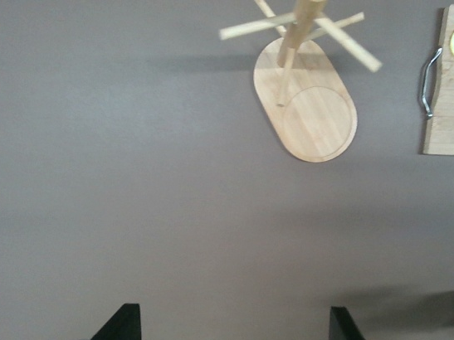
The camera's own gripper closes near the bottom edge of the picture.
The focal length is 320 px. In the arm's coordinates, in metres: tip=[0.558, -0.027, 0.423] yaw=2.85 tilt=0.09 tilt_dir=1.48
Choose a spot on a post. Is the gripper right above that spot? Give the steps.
Post: at (304, 17)
Spot straight below the gripper: (245, 194)
Gap right in the image ≈ 0.063 m
Gap up in the image ≈ 0.207 m
Image right, in the arm's axes = (cos(yaw), sin(yaw)) = (cos(2.85), sin(2.85)) = (-0.958, 0.287)
Image up, in the arm's axes = (-sin(yaw), cos(yaw)) = (-0.287, -0.958)
Move = gap right × image right + gap up × image up = 0.063 × (-0.958, 0.287) + 0.207 × (-0.287, -0.958) = (-0.120, -0.180) m
Goal = tip + move = (0.558, -0.027) + (-0.120, -0.180) = (0.438, -0.207) m
Distance to move = √((-0.120)² + (-0.180)²) = 0.216 m
Lined up (within 0.02 m)? 0.216 ≥ 0.02, so no
